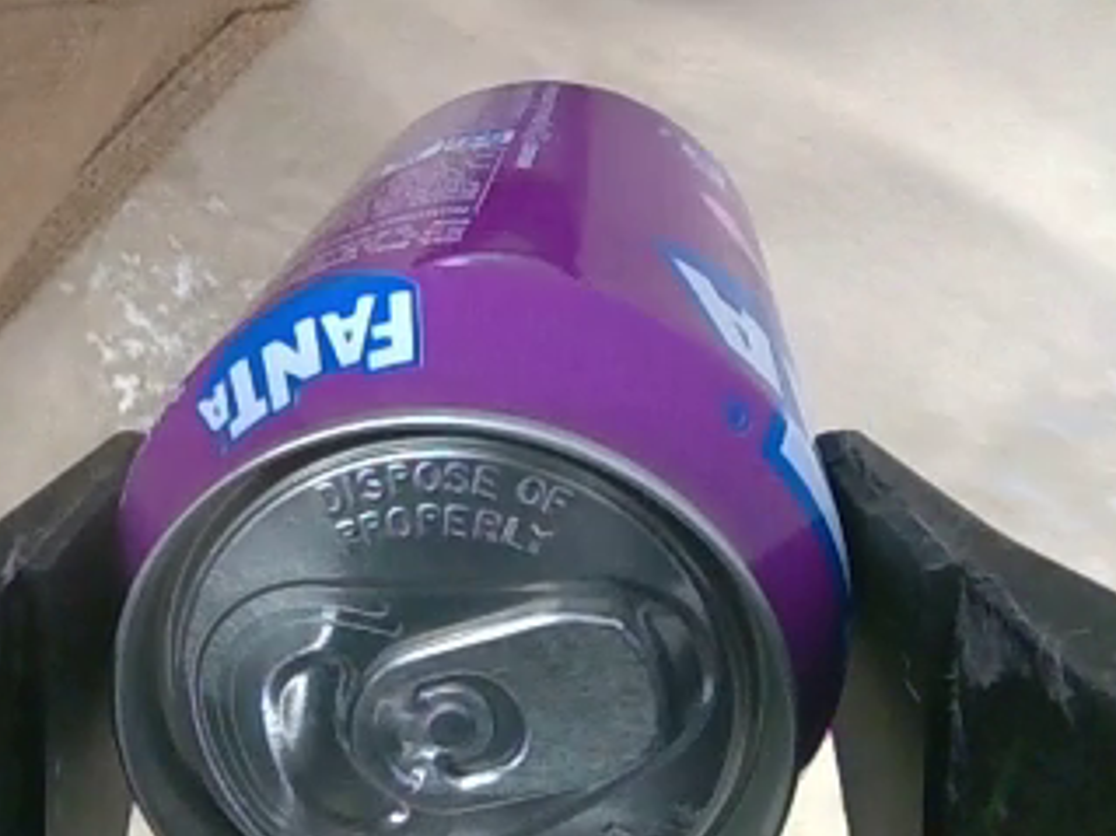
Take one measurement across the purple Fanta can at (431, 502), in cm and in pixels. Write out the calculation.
Actual size ≈ 6.0 cm
Opposite edges: (234, 331), (785, 807)
Size in pixels = √((785 - 234)² + (807 - 331)²) = 728 px
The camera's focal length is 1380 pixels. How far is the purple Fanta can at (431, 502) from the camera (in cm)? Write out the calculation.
Depth = focal length × actual size / size in pixels = 1380 × 6.0 / 728 = 11.4 cm
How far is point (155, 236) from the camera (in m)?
0.317
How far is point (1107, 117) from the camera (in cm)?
30.7
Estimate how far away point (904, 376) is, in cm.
32.2
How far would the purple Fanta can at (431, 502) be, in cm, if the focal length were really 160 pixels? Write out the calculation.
Depth = focal length × actual size / size in pixels = 160 × 6.0 / 728 = 1.3 cm
